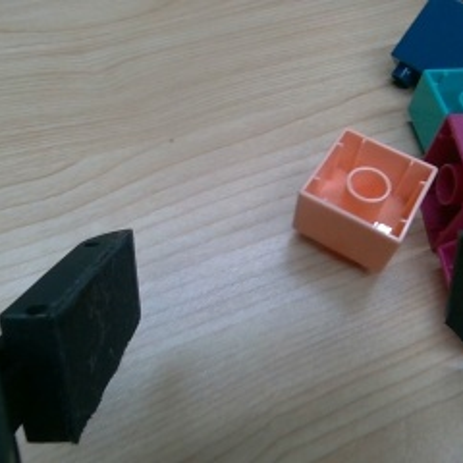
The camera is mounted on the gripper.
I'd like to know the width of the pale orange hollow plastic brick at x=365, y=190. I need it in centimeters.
around 3.1 cm
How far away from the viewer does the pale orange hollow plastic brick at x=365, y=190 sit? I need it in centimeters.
around 13.3 cm
